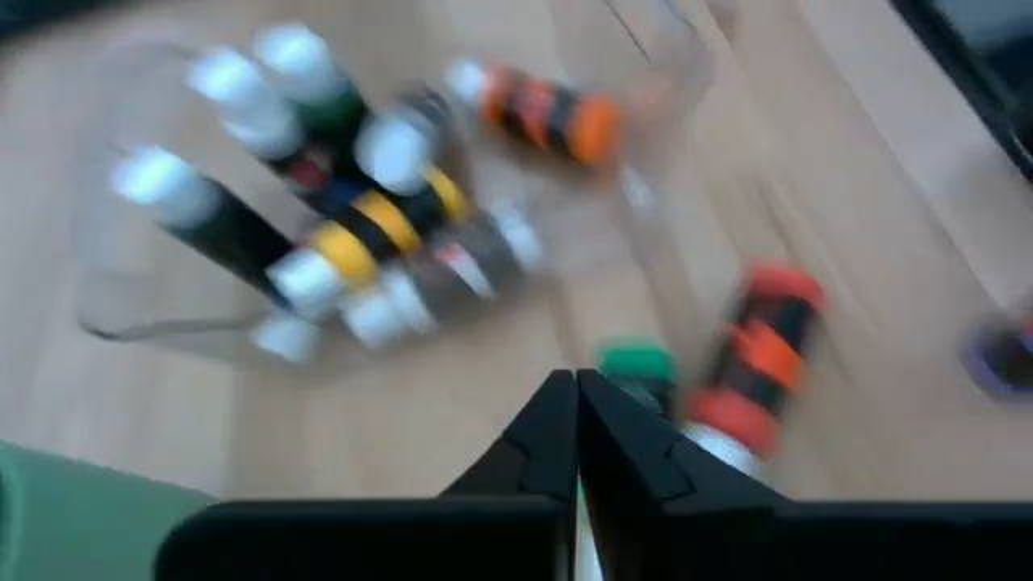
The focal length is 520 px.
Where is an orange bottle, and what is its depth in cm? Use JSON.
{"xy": [565, 120], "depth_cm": 27.3}
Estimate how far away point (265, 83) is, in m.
0.25
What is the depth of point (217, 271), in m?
0.33
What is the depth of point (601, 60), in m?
0.34
